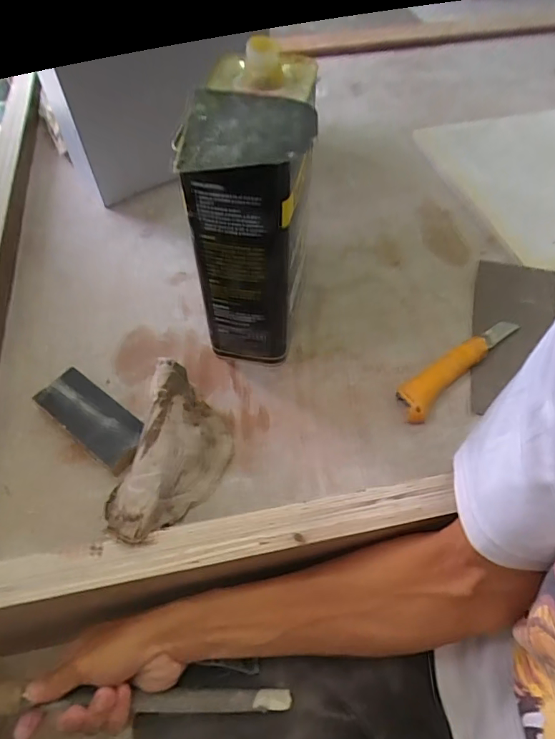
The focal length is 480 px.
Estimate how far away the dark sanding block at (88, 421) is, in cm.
47.8
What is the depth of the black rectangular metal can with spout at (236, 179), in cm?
46.9
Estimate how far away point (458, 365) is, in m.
0.506
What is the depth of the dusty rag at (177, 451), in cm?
43.8
